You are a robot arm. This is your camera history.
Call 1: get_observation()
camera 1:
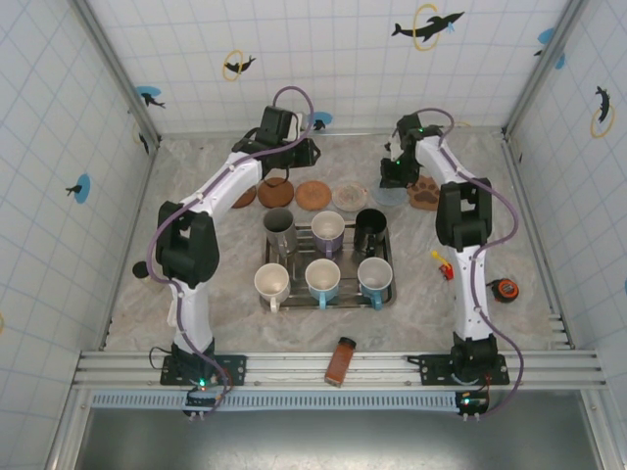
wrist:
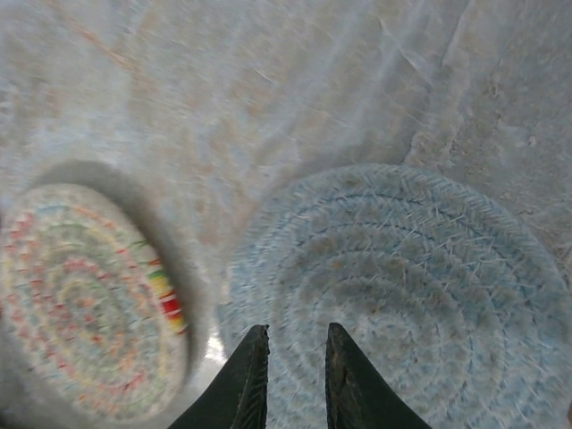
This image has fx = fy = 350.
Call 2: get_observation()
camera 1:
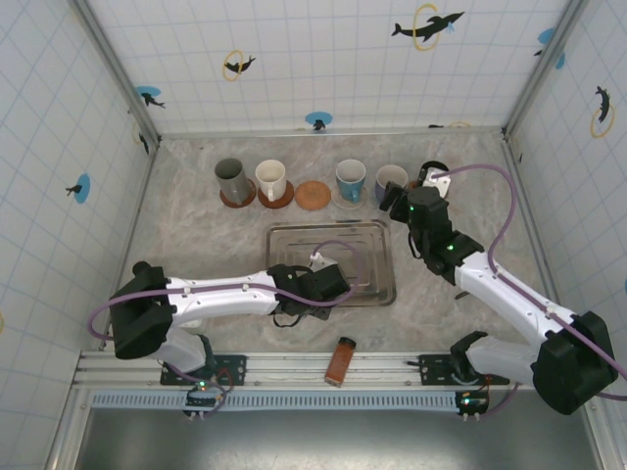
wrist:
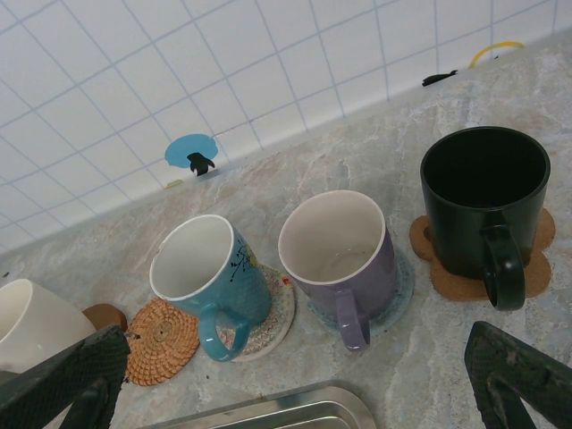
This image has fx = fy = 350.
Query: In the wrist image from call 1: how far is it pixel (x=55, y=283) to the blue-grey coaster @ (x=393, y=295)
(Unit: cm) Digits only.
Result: 14.0
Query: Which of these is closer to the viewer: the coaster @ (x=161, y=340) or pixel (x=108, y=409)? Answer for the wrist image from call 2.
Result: pixel (x=108, y=409)
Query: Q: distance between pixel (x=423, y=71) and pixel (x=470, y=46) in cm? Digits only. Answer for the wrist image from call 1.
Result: 1.2
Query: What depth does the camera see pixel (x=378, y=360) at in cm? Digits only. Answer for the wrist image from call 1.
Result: 10.5
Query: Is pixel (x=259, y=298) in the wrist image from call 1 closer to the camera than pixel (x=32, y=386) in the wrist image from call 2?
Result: No.
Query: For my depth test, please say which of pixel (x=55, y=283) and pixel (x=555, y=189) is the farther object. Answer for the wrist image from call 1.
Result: pixel (x=55, y=283)
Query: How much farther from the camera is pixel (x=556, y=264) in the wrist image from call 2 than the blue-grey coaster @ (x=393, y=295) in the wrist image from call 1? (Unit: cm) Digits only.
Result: 18.0
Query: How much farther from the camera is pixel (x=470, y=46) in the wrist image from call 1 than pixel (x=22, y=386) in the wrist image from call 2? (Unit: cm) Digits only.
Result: 2.2
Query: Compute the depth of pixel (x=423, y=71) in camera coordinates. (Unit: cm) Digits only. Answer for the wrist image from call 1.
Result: 9.0
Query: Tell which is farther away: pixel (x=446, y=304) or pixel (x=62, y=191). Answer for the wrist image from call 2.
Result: pixel (x=62, y=191)
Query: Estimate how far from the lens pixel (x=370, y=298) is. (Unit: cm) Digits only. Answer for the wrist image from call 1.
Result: 10.2
